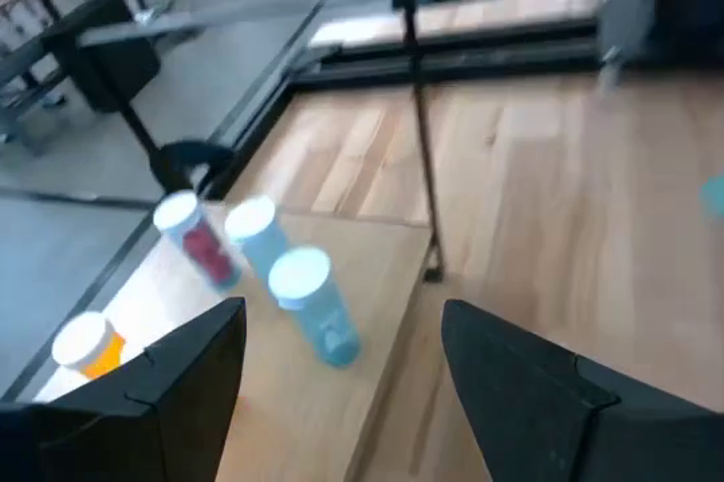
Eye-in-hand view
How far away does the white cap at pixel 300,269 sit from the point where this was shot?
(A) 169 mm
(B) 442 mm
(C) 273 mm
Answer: A
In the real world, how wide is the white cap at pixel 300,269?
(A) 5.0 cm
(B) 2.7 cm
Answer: B
